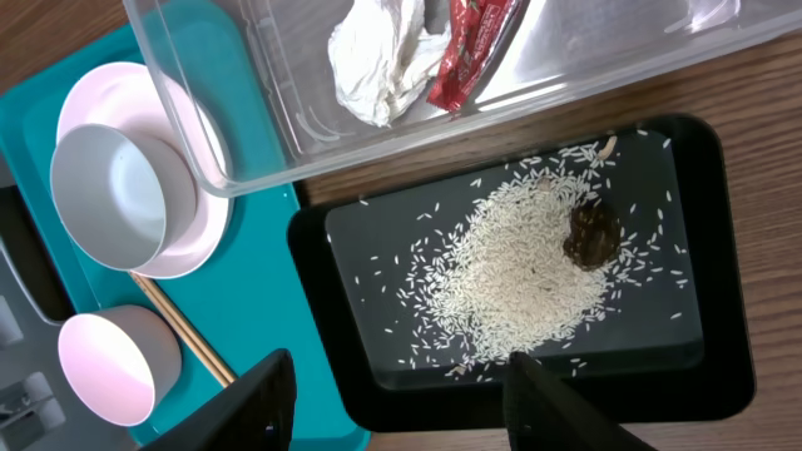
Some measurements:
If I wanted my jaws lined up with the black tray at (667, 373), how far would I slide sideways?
Right by 18.8 centimeters
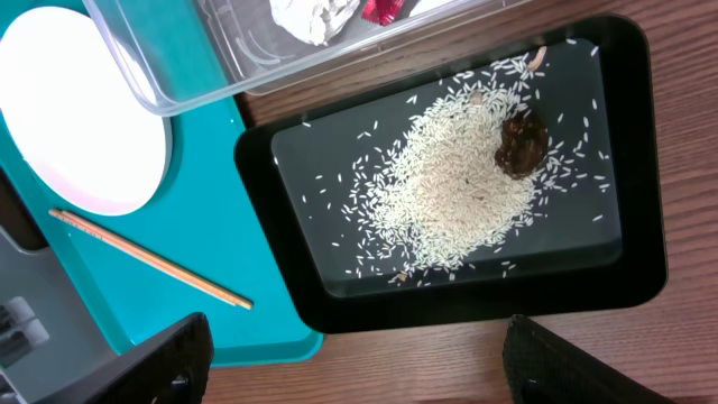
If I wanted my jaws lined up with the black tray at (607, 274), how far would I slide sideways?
Right by 18.9 centimeters
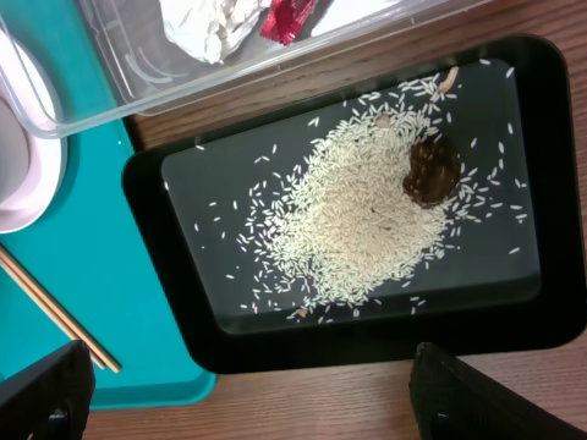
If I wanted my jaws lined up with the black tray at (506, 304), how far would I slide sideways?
Right by 18.1 centimeters
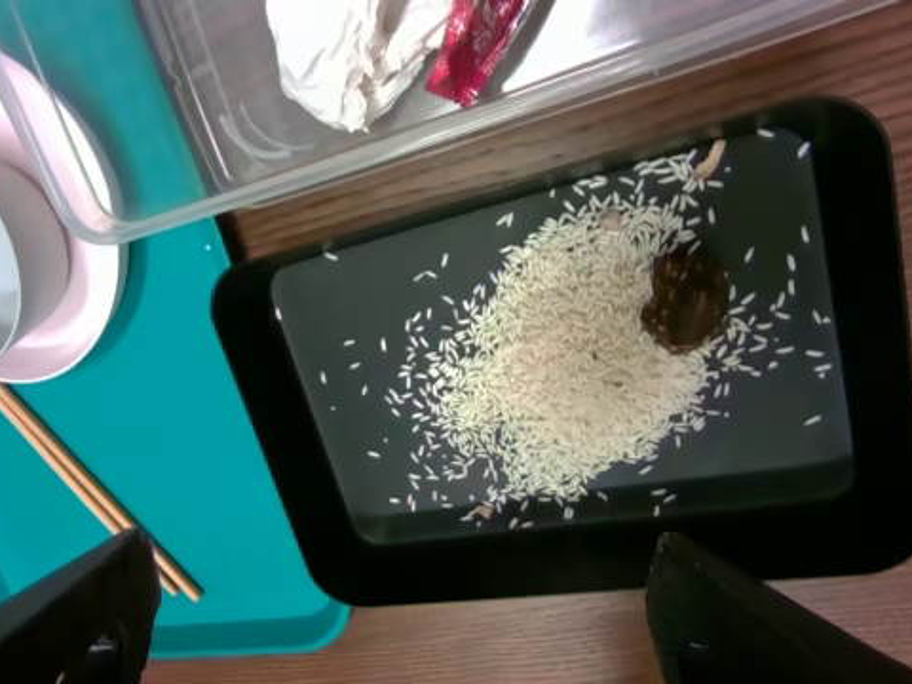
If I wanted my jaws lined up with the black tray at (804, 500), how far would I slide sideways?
Right by 18.5 centimeters
